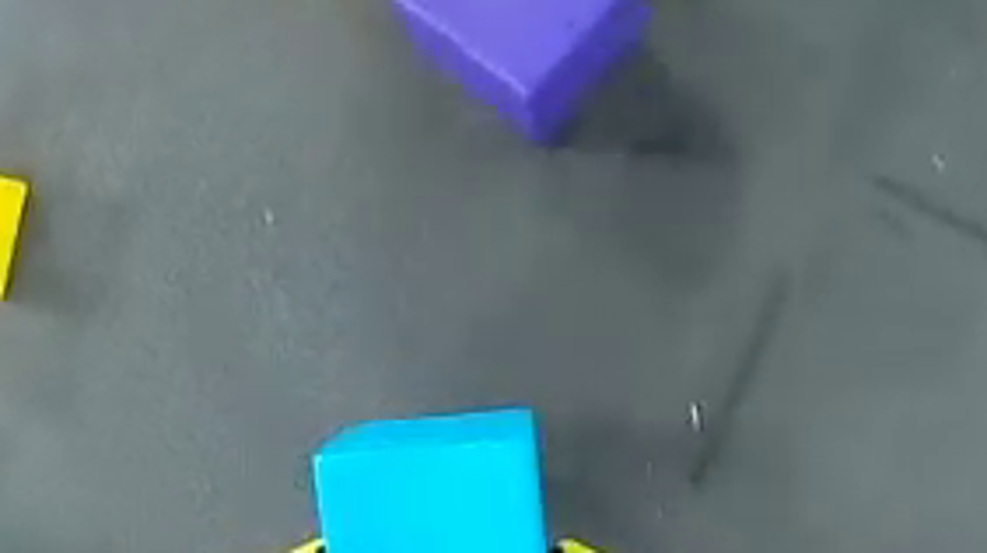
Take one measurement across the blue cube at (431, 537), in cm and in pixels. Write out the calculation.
True size: about 3.0 cm
Edge pixels: (325, 548), (545, 526)
Size in pixels = sqrt((545 - 325)^2 + (548 - 526)^2) = 221 px
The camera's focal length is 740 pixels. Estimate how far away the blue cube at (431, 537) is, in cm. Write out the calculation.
Depth = focal length * true size / size in pixels = 740 * 3.0 / 221 = 10.0 cm
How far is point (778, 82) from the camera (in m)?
0.13
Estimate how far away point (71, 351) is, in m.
0.15
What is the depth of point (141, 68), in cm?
15.1
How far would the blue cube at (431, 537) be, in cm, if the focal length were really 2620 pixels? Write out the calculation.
Depth = focal length * true size / size in pixels = 2620 * 3.0 / 221 = 35.6 cm
